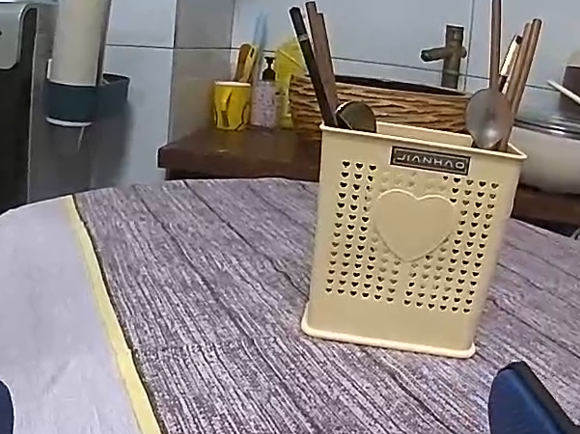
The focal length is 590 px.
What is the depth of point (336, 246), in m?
0.404
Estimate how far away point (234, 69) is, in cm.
147.7
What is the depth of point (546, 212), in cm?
93.8
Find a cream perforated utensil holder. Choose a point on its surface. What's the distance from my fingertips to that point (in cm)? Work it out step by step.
Where the fingertips would meet: at (247, 357), depth: about 13.1 cm
Cream perforated utensil holder: at (416, 205), depth: about 38.2 cm
Forward = object depth - fingertip depth = 38.2 - 13.1 = 25.1 cm
Right of the fingertips: about 11.1 cm
Down from the fingertips: about -3.3 cm
Straight-line distance = sqrt(forward^2 + right^2 + down^2) = sqrt(25.1^2 + 11.1^2 + (-3.3)^2) = 27.6 cm
